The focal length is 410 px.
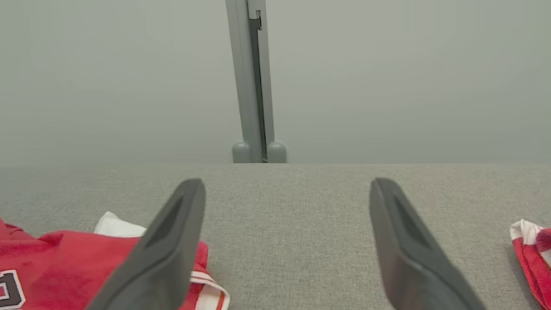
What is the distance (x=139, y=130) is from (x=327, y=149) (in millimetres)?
402

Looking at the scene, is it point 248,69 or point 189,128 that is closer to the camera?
point 248,69

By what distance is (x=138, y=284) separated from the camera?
74 mm

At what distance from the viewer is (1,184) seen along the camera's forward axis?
518 mm

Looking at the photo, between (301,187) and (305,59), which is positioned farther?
(305,59)

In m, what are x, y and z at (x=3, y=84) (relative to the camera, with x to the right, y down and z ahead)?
(-0.572, -0.148, 0.856)

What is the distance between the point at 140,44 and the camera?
2.562 ft

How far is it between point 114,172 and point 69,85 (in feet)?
1.357

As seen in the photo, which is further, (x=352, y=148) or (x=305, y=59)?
(x=352, y=148)

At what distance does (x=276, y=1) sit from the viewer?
2.341ft

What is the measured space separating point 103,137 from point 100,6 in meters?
0.280

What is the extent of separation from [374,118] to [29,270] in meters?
0.654

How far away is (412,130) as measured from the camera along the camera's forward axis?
79.8cm

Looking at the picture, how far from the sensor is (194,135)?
2.837 ft

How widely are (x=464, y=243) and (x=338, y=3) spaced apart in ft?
1.598

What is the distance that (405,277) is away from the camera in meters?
0.079

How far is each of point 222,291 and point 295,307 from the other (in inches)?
2.26

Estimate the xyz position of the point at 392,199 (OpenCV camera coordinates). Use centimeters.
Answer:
(2.7, 1.0, 9.4)

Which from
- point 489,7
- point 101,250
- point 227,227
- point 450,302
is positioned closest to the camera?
point 450,302

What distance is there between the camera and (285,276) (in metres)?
0.330

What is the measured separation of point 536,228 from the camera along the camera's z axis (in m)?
0.326

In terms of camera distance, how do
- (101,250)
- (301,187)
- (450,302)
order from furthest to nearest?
(301,187), (101,250), (450,302)

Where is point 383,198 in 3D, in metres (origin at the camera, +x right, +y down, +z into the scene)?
(0.025, 0.010, 0.094)
